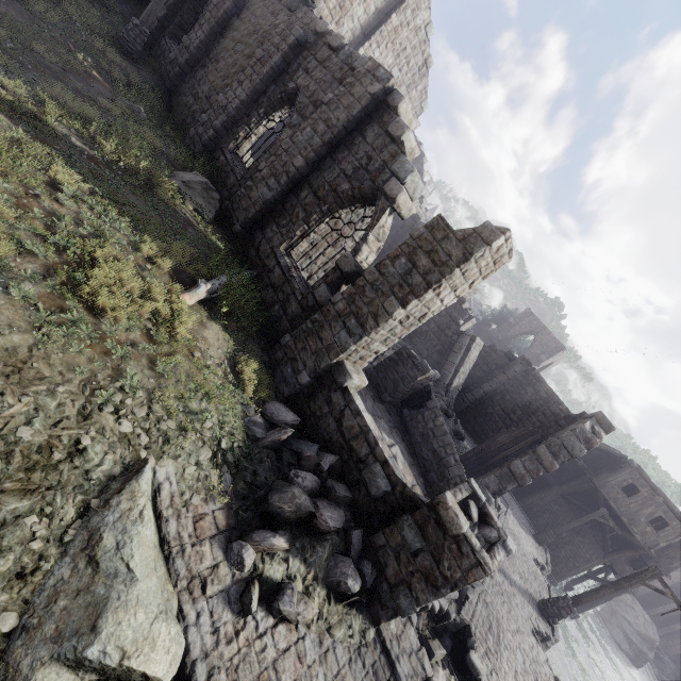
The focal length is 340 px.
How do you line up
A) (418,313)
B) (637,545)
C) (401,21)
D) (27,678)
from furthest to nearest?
(637,545) > (401,21) > (418,313) > (27,678)

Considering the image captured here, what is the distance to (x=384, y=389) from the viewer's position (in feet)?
40.1

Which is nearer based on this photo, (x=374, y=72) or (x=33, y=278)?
(x=33, y=278)

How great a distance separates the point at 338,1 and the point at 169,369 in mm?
18553

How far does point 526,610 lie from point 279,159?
18.4 metres

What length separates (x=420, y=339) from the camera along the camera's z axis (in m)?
21.9

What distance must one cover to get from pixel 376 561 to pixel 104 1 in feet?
77.0

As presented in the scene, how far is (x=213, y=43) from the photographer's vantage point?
1416cm

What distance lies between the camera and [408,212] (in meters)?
8.62

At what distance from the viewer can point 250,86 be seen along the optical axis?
456 inches

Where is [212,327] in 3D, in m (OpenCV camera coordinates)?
(-2.69, -0.28, 7.14)

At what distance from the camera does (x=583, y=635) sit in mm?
25797

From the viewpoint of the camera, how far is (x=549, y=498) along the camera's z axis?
91.7ft

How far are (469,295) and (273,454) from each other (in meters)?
18.6

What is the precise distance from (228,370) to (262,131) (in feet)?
31.8

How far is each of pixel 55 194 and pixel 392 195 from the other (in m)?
6.52

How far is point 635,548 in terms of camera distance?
23922 millimetres

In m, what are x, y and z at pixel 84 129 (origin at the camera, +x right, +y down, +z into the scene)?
(-5.63, -4.65, 7.49)

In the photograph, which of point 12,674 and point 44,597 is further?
point 44,597

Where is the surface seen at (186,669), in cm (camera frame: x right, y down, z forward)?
(-161, 345, 357)

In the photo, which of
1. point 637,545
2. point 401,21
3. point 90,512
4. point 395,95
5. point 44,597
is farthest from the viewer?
point 637,545

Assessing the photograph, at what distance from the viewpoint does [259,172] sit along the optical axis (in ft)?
33.9
